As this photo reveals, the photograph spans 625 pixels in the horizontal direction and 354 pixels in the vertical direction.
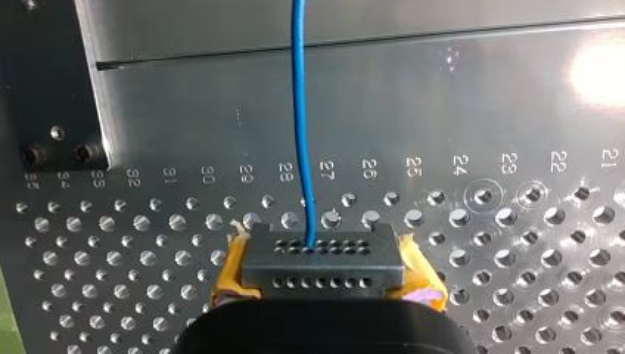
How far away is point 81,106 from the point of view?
0.217 m

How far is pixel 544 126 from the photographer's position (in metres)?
0.188

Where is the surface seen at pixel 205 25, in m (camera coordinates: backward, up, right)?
(-0.200, 0.073, -0.049)

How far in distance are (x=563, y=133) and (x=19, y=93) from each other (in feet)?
0.836

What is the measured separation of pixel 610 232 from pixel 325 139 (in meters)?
0.133

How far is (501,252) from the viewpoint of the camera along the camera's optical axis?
0.676 feet

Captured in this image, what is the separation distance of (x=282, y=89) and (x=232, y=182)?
0.052 m

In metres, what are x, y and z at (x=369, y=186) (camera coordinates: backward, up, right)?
(-0.208, 0.001, 0.026)

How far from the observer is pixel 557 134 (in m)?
0.188

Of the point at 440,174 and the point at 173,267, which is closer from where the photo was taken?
the point at 440,174

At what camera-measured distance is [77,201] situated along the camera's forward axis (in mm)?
237

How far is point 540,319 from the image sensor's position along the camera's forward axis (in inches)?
8.35

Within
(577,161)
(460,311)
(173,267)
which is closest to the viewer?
(577,161)

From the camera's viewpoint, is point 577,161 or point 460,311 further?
point 460,311

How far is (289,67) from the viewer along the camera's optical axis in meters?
0.198

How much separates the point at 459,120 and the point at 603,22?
64 mm

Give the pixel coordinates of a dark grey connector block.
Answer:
[322,255]

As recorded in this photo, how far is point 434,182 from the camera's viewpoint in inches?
7.97
